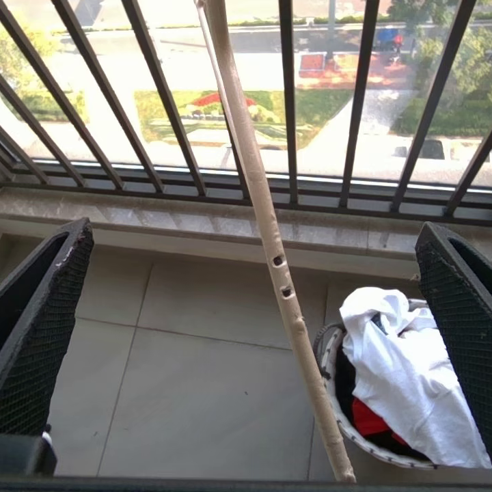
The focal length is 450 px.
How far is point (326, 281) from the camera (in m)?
1.448
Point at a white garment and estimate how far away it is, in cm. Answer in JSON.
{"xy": [408, 388], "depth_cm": 90.4}
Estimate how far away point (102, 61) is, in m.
0.900
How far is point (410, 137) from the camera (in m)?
0.953
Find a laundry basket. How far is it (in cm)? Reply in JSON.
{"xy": [399, 460], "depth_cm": 92.0}
